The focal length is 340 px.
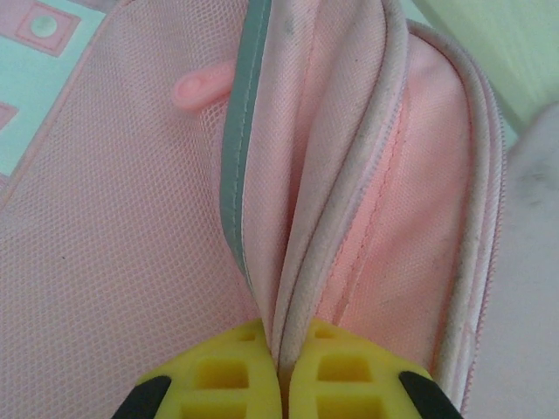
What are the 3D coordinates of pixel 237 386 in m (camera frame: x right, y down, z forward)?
(-0.009, 0.036, 0.069)

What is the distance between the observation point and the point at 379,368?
6.5 cm

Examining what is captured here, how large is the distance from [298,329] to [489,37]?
1.886 ft

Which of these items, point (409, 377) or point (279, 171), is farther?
point (279, 171)

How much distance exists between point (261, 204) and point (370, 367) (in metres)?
0.046

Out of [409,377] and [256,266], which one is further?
[256,266]

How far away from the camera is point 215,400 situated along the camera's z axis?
0.059m

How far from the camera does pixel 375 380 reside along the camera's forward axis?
2.42 inches

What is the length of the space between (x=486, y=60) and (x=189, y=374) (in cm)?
60.1

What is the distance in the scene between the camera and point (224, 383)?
7.0cm

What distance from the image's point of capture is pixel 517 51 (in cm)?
47.3

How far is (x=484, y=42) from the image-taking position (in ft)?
1.619

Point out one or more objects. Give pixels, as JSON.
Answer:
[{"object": "bag", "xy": [349, 175]}]

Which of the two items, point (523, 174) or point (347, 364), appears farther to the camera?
point (523, 174)

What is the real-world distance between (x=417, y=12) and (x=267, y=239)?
1.770 ft

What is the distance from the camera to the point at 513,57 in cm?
48.0

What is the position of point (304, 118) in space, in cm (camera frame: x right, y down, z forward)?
(0.7, -2.7, 10.1)

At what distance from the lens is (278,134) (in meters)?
0.095
